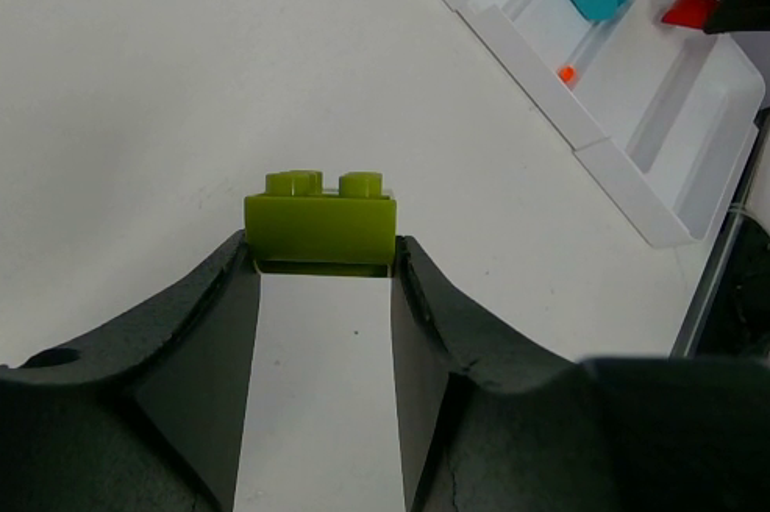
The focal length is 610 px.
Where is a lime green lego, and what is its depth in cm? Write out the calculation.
Location: (305, 227)
Edges: (245, 220), (393, 224)
Size in the image = √((393 − 245)² + (224 − 220)²) = 148 px
True size ≈ 3.1 cm
Depth = focal length × true size / size in the image = 610 × 3.1 / 148 = 12.8 cm
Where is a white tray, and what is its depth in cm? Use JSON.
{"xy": [658, 110], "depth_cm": 62.4}
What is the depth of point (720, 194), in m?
0.584
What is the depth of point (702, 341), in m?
0.563
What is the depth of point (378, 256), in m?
0.127
